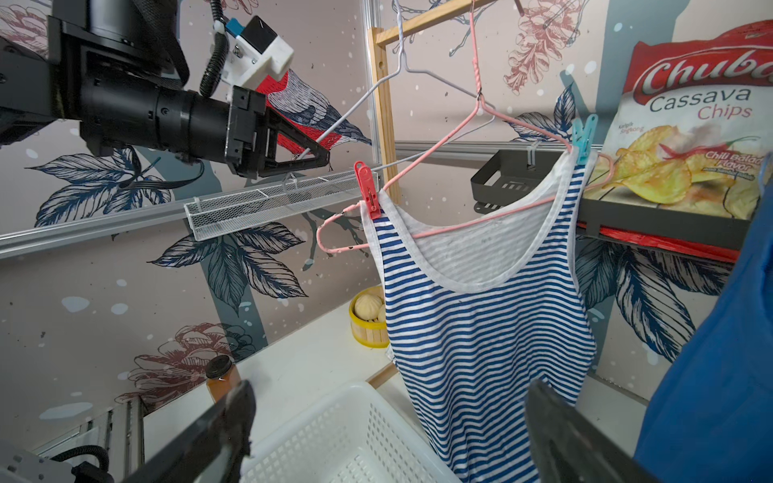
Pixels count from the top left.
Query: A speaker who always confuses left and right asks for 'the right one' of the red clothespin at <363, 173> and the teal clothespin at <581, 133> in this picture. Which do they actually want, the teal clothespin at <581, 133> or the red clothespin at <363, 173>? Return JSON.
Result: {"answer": "the red clothespin"}
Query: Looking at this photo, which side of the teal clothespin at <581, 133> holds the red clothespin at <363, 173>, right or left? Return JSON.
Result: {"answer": "left"}
